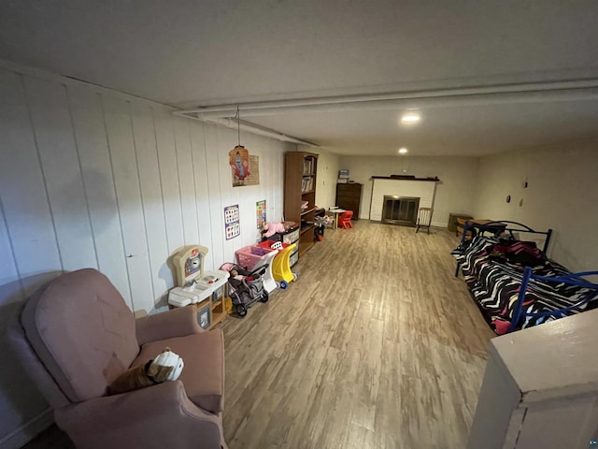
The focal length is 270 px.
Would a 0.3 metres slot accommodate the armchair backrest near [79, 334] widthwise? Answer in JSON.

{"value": false}

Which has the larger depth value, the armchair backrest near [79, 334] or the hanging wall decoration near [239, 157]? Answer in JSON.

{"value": "hanging wall decoration"}

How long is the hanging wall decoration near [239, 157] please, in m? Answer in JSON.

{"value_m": 0.710}

